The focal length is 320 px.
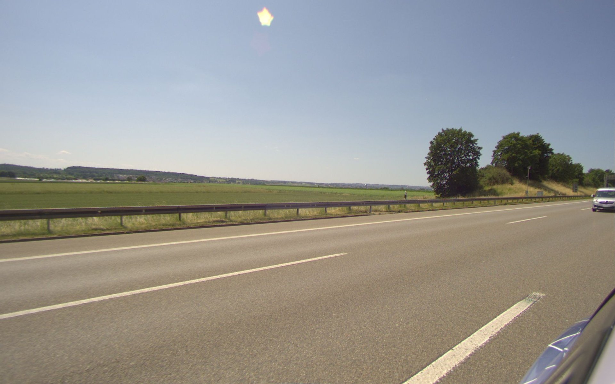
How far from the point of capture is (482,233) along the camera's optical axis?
10.9 metres

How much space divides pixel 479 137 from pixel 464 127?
11.4 ft

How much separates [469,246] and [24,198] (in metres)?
52.6

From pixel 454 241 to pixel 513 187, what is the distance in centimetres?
6043

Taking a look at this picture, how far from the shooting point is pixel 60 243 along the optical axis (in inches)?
337

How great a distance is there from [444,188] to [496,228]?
51474 millimetres

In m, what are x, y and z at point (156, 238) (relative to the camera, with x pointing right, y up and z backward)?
(-4.32, -1.43, -9.36)

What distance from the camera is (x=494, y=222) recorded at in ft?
47.9

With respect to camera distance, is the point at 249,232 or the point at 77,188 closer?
the point at 249,232

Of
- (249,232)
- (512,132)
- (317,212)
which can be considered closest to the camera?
(249,232)

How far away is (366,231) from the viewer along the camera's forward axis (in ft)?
36.8

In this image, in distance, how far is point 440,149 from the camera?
59.5 metres

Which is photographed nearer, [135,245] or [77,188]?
[135,245]

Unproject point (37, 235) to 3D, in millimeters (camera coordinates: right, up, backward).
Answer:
(-7587, -1295, -9065)

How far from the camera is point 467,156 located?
57240 millimetres

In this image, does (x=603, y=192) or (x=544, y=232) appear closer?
(x=544, y=232)

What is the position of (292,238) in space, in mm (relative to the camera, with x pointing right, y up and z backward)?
(-326, -1442, -9521)

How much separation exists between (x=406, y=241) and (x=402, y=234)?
1.50 m

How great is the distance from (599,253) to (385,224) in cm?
691

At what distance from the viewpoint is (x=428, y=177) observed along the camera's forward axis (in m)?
64.2

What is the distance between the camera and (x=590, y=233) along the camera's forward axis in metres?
11.0

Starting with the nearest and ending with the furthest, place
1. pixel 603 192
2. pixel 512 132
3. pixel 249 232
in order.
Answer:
pixel 249 232, pixel 603 192, pixel 512 132

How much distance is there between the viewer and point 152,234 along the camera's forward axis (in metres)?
10.3
